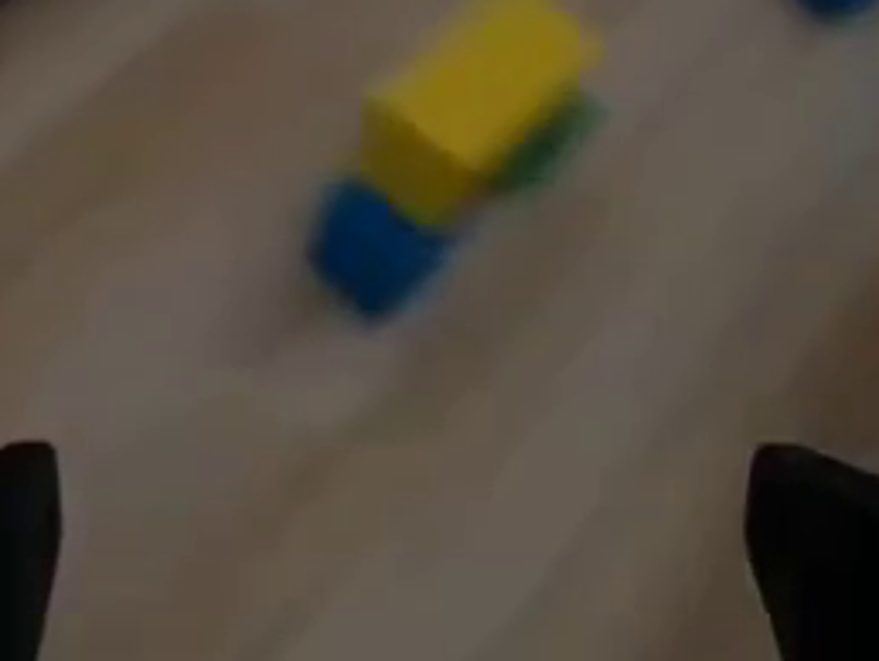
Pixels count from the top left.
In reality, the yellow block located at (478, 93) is 32 millimetres wide.
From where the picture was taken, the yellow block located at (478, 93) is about 263 millimetres away.
